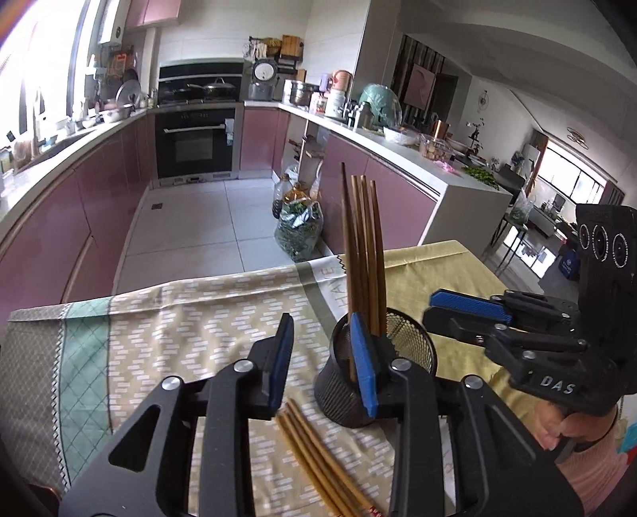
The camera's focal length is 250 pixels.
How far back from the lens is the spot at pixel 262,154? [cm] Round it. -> Approx. 222 centimetres
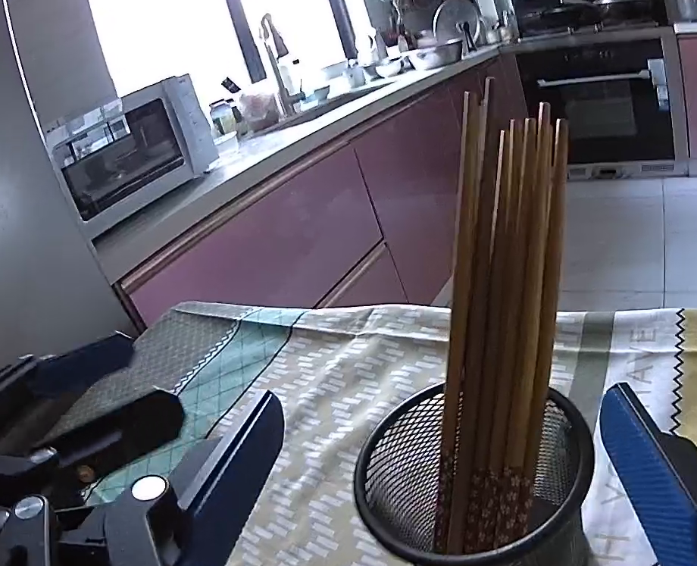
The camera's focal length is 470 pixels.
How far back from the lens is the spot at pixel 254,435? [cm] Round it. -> Approx. 10 centimetres
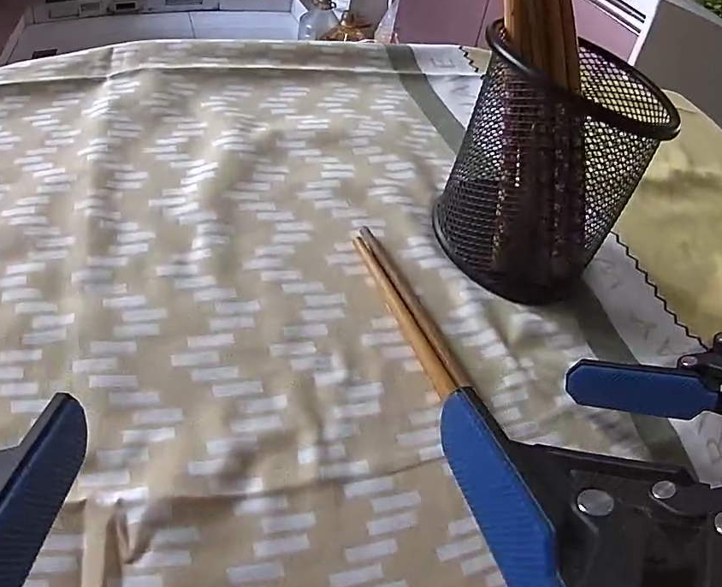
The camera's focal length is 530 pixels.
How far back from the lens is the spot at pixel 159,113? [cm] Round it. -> Approx. 26 centimetres
